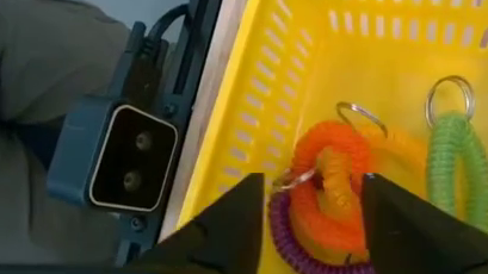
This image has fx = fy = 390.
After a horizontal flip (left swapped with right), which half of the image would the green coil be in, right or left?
left
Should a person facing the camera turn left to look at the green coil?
yes
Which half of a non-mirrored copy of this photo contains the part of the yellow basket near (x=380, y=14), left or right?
right
